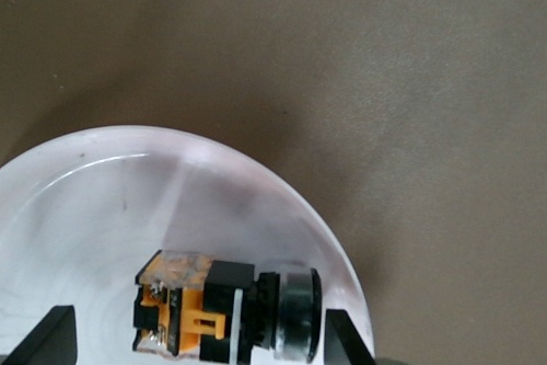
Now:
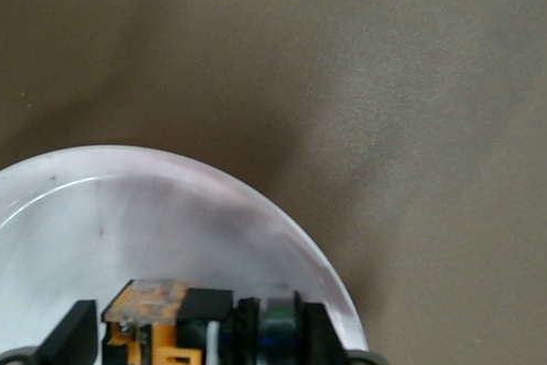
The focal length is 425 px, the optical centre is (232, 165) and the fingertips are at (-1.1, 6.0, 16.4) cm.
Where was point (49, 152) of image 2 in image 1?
[80, 131]
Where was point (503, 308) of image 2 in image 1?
[498, 290]
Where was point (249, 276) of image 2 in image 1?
[267, 253]
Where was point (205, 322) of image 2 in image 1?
[232, 289]
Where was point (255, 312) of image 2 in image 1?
[276, 285]
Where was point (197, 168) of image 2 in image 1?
[218, 149]
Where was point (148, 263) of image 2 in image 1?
[172, 237]
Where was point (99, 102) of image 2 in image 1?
[125, 86]
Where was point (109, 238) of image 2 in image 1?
[134, 213]
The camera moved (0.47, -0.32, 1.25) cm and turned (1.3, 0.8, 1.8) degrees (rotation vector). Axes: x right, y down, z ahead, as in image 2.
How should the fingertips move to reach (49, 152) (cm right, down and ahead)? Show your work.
In image 1: (80, 131)
Lens distortion: small
With the camera's turn undone = (80, 131) rotated by (-1.3, -0.8, -1.8) degrees = (73, 145)
Disparity in x = 73 - 49 = 24 px
Pixels from centre = 73 - 232 = -159 px
Depth = (focal length * move right - pixels from centre * move ahead) / disparity = (425 * 0.47 - (-159) * 1.25) / 24 = (199.75 - (-198.75)) / 24 = 398.5 / 24 = 16.6 cm
Right of the camera = (x - centre x) * depth / focal length = (49 - 232) * 16.6 / 425 = -7.1 cm
Down from the camera = (y - centre y) * depth / focal length = (152 - 165) * 16.6 / 425 = -0.5 cm
From the fingertips = (right, down, depth) - fingertips = (-7.1, -0.5, 16.6) - (-1.1, 6.0, 16.4) = (-6.0, -6.5, 0.2) cm
Between the fingers? no
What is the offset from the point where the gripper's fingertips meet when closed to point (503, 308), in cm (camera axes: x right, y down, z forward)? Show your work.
In image 1: (498, 290)
Lens distortion: small
With the camera's turn undone = (498, 290) rotated by (-1.3, -0.8, -1.8) degrees = (495, 291)
Disparity in y = 291 - 308 = -17 px
Pixels from centre = 291 - 165 = 126 px
Depth = (focal length * move down - pixels from centre * move ahead) / disparity = (425 * (-0.32) - 126 * 1.25) / (-17) = (-136 - 157.5) / (-17) = -293.5 / (-17) = 17.3 cm
Right of the camera ≈ 11.2 cm
Down from the camera ≈ 5.9 cm
From the fingertips = (right, down, depth) - fingertips = (11.2, 5.9, 17.3) - (-1.1, 6.0, 16.4) = (12.3, -0.1, 0.9) cm
Between the fingers? no
